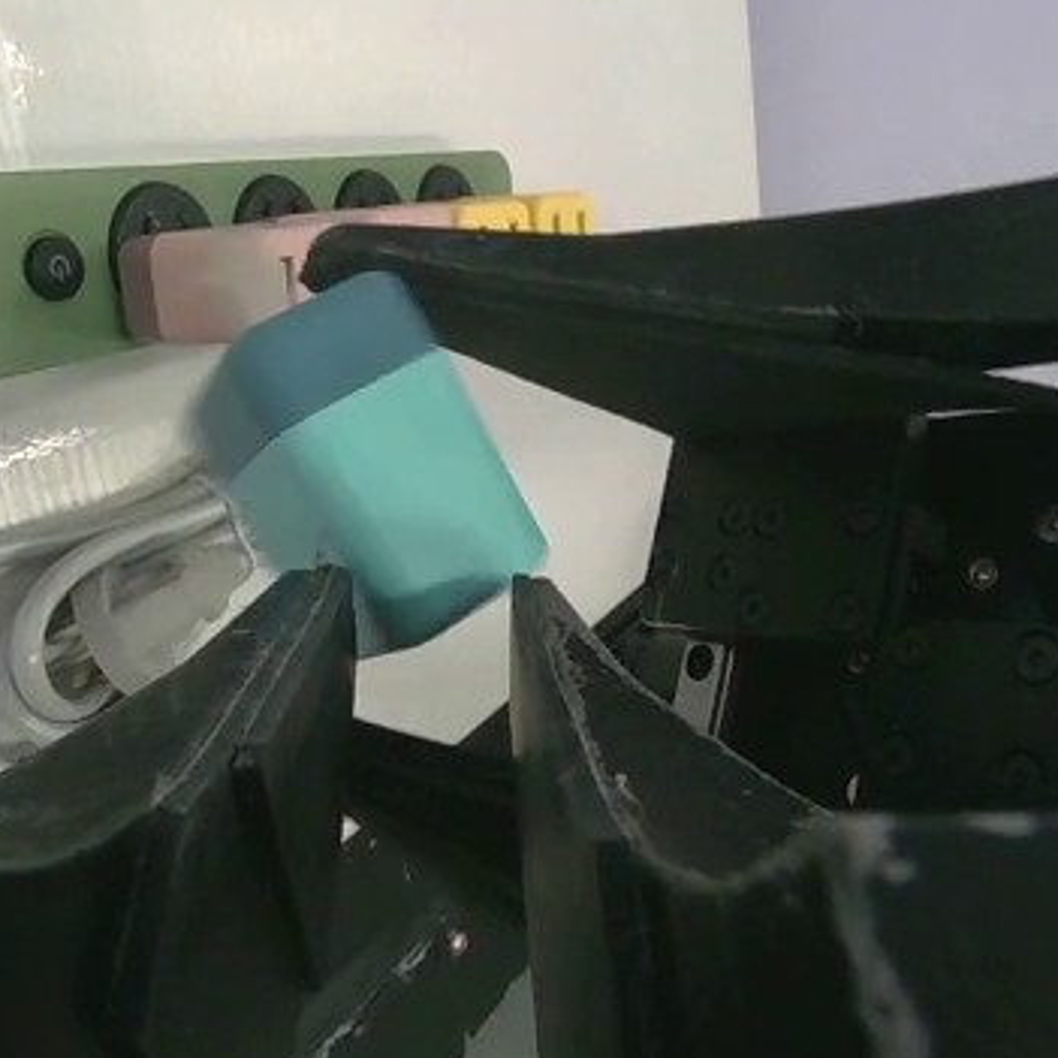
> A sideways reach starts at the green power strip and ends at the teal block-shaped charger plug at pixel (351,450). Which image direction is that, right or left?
right
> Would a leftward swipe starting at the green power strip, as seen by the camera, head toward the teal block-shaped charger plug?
no
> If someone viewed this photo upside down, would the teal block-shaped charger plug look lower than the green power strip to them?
no
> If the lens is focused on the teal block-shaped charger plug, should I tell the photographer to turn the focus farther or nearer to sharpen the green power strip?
farther
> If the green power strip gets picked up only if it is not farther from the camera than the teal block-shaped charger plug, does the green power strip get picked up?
no
